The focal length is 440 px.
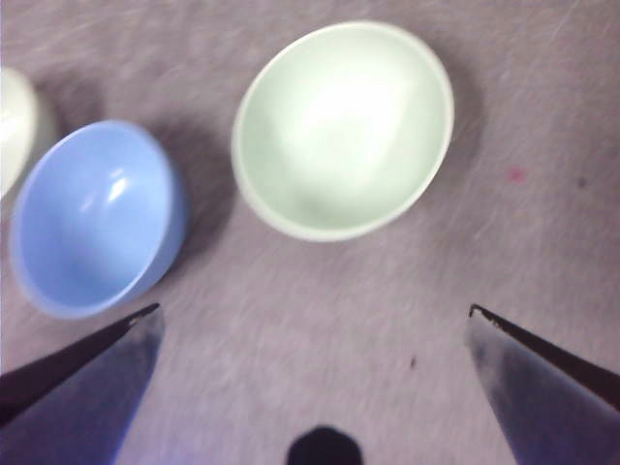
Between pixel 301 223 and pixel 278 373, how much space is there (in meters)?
0.108

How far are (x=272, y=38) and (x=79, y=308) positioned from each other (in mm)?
253

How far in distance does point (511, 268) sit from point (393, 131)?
118 mm

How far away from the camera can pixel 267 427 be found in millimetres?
294

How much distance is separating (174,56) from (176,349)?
0.250m

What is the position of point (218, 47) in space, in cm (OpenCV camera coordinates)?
(-8.5, -15.6, 37.4)

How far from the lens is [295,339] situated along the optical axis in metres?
0.301

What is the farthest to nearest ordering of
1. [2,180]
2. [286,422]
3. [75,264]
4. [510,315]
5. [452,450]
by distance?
[2,180] > [75,264] > [286,422] > [510,315] > [452,450]

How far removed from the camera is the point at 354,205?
0.297 metres

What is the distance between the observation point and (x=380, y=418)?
0.274 meters

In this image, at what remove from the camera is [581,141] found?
272 mm

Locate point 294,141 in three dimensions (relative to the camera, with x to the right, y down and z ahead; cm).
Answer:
(-1.7, -6.6, 32.3)

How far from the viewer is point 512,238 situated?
27.3 cm

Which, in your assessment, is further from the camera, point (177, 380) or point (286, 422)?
point (286, 422)

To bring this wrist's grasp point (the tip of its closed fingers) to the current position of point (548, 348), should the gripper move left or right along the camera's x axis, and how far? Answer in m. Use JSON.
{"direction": "right", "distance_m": 0.043}

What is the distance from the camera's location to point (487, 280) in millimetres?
272

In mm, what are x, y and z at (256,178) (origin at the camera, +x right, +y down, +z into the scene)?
(-40, -34, 286)

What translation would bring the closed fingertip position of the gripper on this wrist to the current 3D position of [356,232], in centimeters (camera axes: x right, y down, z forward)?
(2.3, -2.5, 12.0)

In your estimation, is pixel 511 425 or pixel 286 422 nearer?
pixel 511 425

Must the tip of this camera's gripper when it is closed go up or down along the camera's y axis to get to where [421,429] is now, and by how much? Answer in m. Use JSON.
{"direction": "down", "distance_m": 0.021}

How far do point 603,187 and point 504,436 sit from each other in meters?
0.247

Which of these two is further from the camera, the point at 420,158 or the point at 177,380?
the point at 420,158

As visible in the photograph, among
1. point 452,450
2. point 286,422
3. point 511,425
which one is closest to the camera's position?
point 511,425

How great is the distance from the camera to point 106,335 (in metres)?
0.088

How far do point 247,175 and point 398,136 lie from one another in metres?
0.106

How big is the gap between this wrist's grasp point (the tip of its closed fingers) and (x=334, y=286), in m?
0.168

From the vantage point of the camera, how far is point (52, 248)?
340mm
